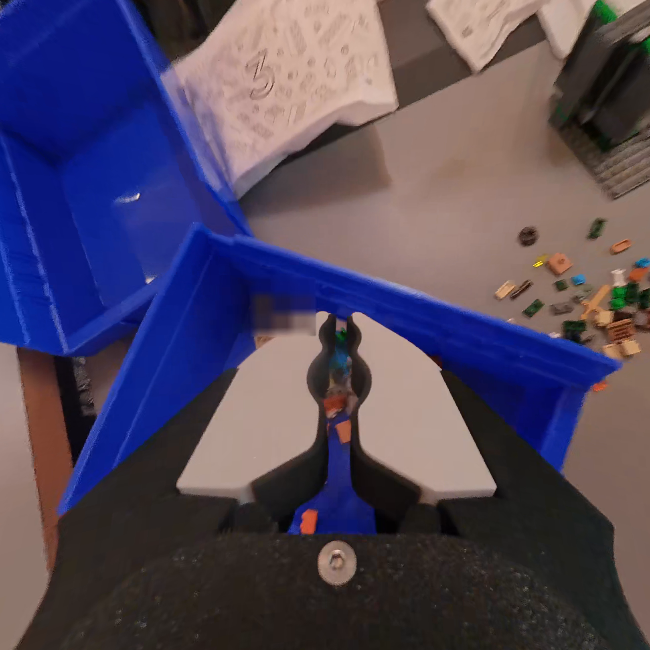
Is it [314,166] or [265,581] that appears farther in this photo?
[314,166]

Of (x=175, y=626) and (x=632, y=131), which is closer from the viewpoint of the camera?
(x=175, y=626)

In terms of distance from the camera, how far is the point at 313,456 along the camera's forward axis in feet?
0.23

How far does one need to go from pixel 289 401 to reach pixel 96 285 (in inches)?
15.07

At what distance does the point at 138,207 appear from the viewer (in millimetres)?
382

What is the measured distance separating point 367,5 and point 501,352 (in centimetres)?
30.5

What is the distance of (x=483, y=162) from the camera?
0.31m

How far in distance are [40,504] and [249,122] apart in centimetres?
37.6

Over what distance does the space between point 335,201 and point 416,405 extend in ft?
0.95

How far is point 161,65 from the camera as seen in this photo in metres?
0.30

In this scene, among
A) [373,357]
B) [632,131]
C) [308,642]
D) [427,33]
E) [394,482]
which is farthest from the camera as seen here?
[427,33]

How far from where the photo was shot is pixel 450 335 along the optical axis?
0.22 m

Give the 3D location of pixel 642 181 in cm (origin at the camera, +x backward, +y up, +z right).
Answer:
(-26.6, 12.2, 27.2)

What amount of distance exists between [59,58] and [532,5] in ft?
1.55

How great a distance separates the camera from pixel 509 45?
0.32 meters

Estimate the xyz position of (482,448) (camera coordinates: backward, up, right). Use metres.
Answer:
(-0.069, -0.028, 0.036)

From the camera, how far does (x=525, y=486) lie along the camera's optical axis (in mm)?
61

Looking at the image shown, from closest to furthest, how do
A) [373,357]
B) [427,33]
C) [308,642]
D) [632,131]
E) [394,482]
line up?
[308,642]
[394,482]
[373,357]
[632,131]
[427,33]

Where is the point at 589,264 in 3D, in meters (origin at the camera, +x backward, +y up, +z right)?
(-0.266, 0.051, 0.228)

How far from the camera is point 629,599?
0.21m

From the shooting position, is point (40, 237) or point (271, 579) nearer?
point (271, 579)

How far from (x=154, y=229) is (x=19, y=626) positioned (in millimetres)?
357

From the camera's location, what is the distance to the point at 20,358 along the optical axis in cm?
30.2
